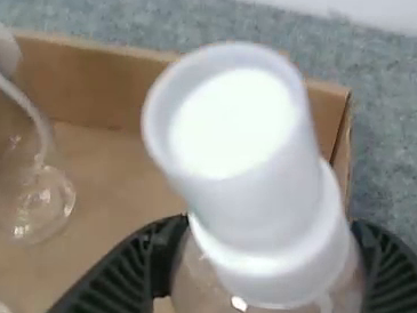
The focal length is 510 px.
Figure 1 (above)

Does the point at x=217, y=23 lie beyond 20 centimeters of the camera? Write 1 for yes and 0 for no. 1
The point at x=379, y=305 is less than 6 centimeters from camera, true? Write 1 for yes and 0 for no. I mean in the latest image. 0
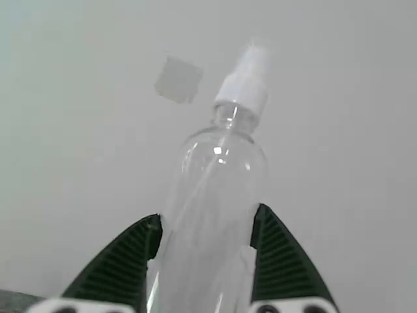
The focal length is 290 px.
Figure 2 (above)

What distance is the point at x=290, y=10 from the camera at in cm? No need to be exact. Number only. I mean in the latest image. 39
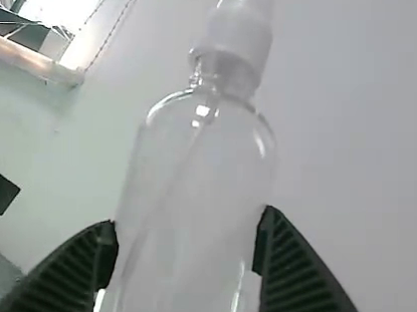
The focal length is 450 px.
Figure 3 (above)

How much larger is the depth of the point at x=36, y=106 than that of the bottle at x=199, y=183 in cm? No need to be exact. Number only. 58
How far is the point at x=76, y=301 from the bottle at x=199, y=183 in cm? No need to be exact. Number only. 5
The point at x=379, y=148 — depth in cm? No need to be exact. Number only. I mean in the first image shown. 24
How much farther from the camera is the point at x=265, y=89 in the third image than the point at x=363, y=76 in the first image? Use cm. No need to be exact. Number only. 31
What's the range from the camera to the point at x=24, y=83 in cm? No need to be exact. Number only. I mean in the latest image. 73
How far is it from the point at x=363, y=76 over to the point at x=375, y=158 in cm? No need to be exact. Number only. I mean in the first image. 5
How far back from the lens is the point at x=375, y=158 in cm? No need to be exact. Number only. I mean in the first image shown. 23
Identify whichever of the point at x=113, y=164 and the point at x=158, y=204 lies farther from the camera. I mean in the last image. point at x=113, y=164
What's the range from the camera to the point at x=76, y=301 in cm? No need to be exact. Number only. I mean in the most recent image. 10
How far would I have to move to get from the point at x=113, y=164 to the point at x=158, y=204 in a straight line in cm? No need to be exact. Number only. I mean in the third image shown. 50
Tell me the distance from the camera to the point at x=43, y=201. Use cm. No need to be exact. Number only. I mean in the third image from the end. 23
